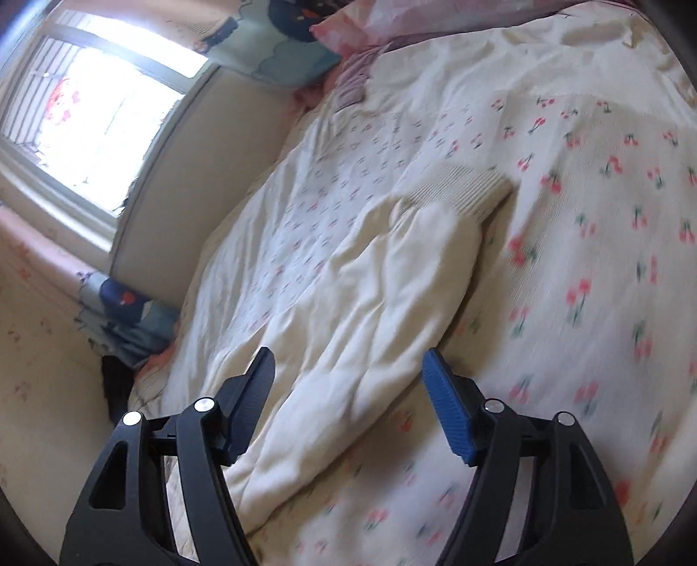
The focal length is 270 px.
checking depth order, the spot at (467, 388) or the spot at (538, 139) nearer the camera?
the spot at (467, 388)
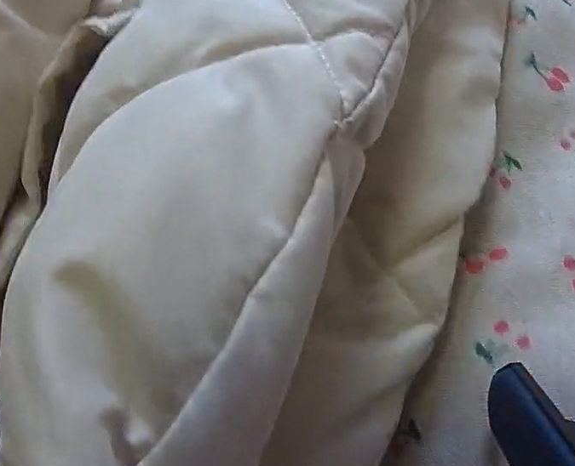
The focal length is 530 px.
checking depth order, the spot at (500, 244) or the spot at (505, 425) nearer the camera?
the spot at (505, 425)
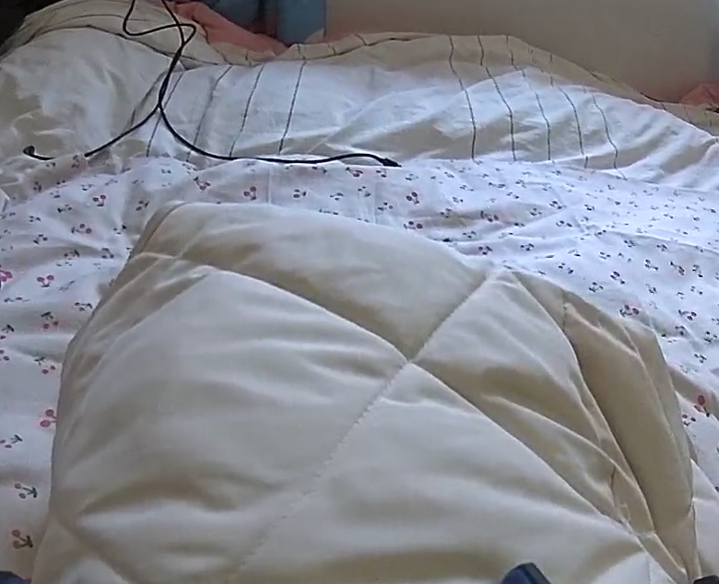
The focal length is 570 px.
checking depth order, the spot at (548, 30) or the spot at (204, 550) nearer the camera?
the spot at (204, 550)
